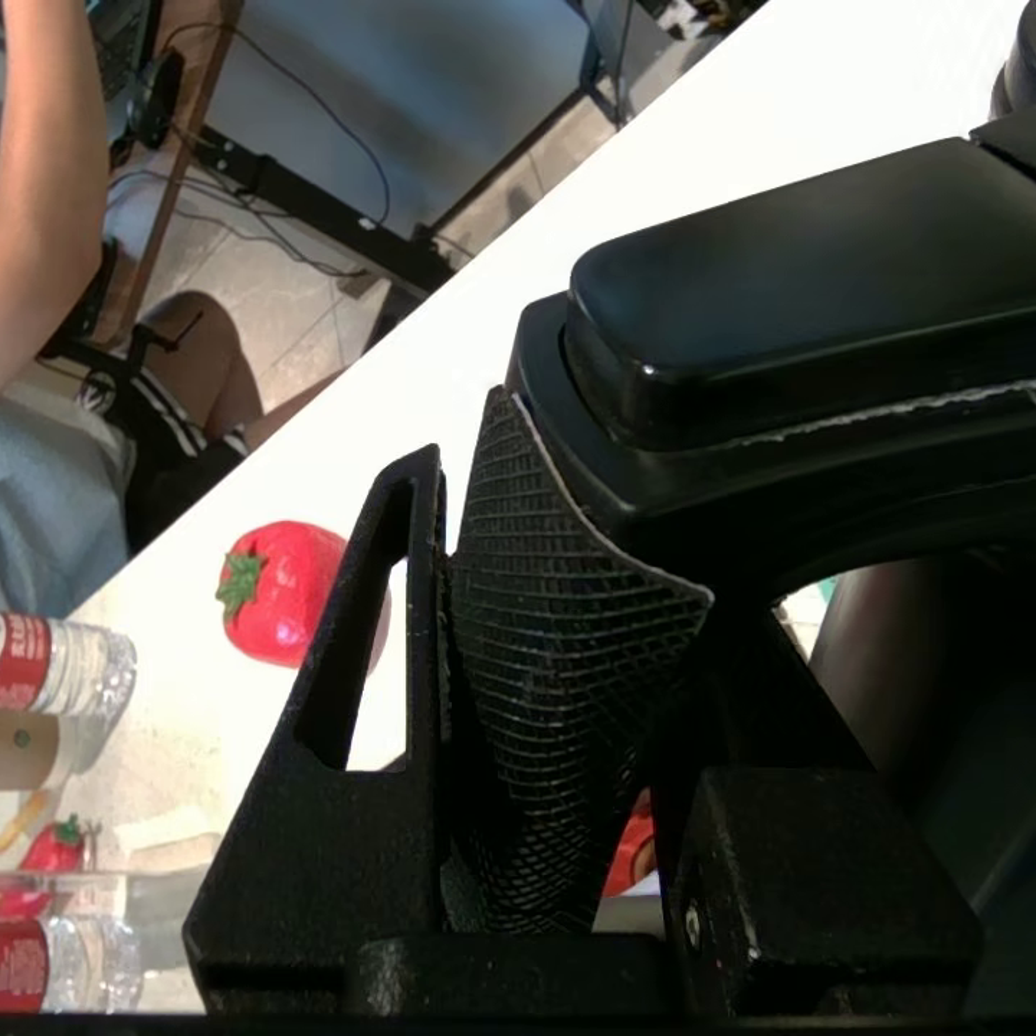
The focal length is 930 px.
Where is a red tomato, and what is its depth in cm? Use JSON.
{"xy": [282, 563], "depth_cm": 45.4}
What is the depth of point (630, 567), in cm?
8.0
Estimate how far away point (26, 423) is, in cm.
99.8
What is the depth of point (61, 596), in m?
0.99
